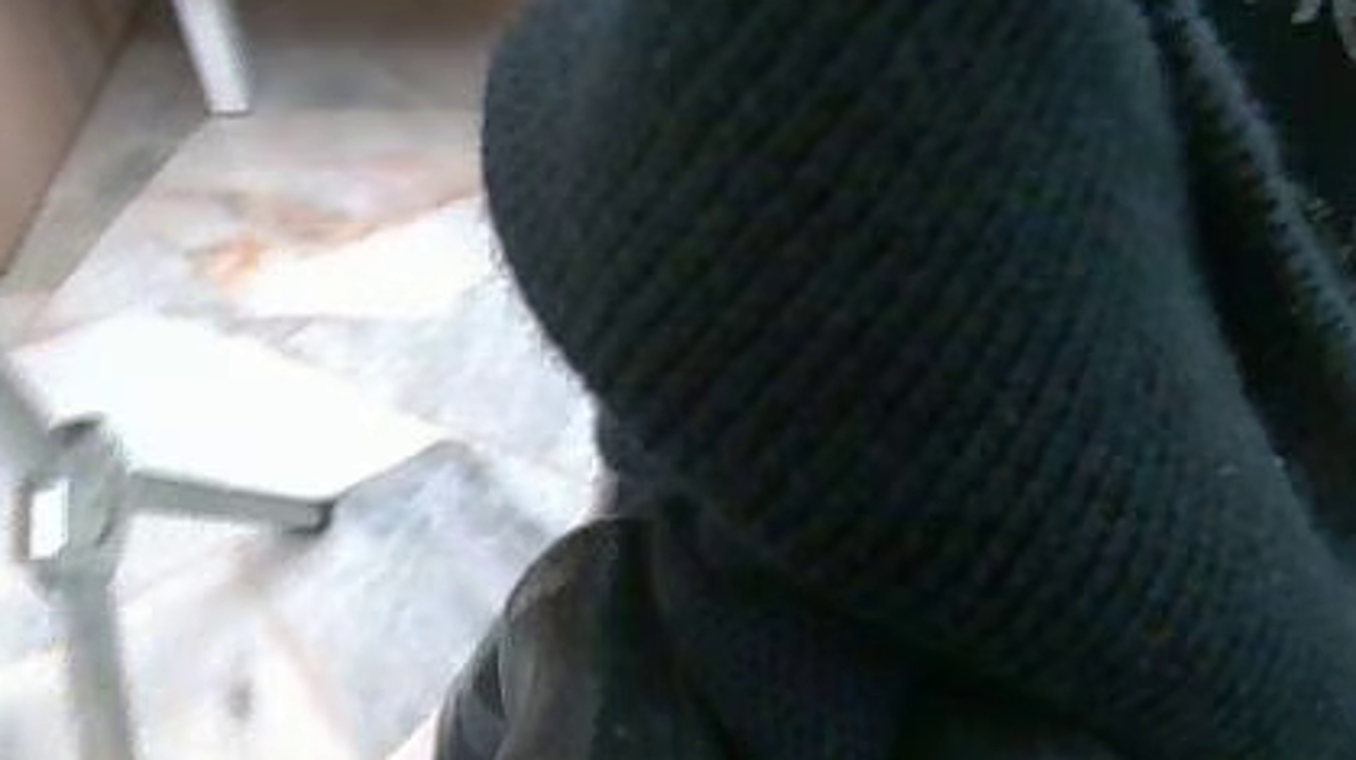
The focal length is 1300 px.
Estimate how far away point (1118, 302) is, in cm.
5.9
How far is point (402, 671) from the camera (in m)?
0.870
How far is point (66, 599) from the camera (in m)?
0.566
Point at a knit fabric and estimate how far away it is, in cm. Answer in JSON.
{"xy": [888, 192], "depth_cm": 5.5}
